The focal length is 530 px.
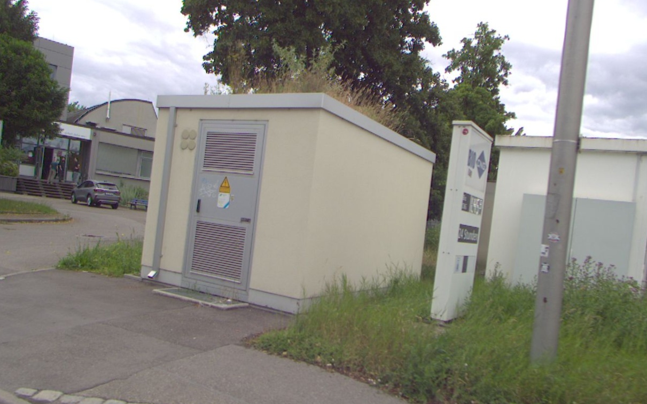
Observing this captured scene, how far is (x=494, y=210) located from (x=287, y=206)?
5.19 m

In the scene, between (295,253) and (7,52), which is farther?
(7,52)

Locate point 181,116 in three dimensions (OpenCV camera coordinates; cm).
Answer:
(-218, -125, 808)

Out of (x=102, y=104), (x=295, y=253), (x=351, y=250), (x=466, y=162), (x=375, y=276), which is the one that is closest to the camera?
(x=466, y=162)

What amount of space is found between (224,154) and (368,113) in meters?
2.37

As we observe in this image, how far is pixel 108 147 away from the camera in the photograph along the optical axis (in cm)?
4063

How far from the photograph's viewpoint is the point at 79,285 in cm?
748

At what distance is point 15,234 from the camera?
46.5ft

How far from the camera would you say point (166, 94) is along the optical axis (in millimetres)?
8064

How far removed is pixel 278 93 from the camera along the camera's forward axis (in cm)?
785

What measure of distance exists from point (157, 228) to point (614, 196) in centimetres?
798

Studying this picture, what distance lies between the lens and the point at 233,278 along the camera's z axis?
24.3 ft

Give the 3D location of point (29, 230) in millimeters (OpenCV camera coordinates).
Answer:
(-8850, 842, 15622)

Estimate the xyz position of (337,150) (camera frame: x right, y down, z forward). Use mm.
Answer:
(188, -691, 7382)

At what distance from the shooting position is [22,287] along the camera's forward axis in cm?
709

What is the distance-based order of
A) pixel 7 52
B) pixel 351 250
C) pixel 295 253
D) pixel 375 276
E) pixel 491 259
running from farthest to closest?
pixel 7 52, pixel 491 259, pixel 375 276, pixel 351 250, pixel 295 253

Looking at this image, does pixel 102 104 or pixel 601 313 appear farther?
pixel 102 104

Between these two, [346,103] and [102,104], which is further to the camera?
[102,104]

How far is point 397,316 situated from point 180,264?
4104 millimetres

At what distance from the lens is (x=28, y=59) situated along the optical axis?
19.7 metres

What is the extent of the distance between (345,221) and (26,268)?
5640 millimetres

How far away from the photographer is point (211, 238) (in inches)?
302

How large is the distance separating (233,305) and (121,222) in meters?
18.8
